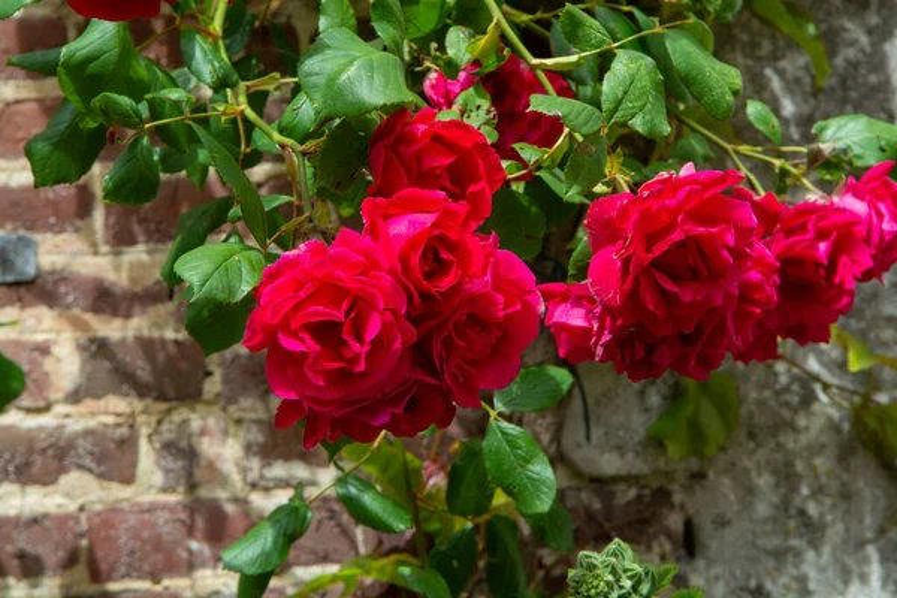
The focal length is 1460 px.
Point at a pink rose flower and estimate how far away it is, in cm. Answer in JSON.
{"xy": [483, 328], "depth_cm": 80.6}
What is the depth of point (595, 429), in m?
1.284
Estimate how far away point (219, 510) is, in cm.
126.8
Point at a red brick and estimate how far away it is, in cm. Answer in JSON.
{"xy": [139, 368], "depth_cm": 126.2}
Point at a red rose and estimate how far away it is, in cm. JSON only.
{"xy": [340, 341], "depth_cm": 78.2}
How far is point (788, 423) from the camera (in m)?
1.309
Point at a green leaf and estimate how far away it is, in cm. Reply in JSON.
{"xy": [236, 184], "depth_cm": 85.2}
